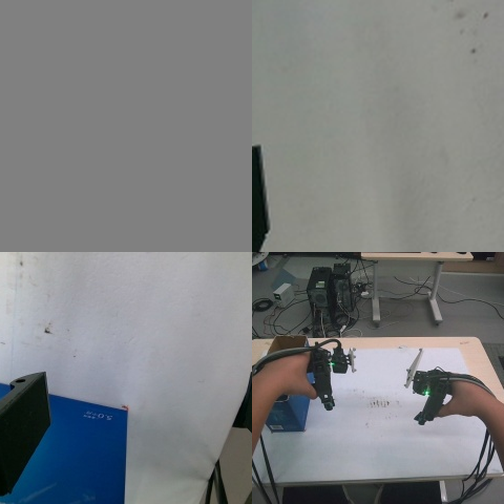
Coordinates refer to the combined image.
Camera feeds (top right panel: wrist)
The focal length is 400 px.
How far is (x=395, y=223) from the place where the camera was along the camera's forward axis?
0.23 metres

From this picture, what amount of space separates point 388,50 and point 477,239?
4.91 inches

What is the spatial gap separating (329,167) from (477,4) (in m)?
0.13

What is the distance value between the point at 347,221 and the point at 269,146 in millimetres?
64

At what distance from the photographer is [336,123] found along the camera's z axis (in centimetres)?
23.4

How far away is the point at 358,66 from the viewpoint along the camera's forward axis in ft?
0.77

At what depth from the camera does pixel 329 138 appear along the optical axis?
9.22 inches

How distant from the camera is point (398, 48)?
0.764ft

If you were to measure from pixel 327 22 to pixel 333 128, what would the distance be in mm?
62

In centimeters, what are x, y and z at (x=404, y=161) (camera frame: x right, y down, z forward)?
(1.6, 2.1, 23.4)

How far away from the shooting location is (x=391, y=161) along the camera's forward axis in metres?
0.23

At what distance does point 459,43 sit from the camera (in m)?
0.23

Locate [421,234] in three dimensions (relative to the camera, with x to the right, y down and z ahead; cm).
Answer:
(2.6, 6.5, 23.5)

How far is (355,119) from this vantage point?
234mm

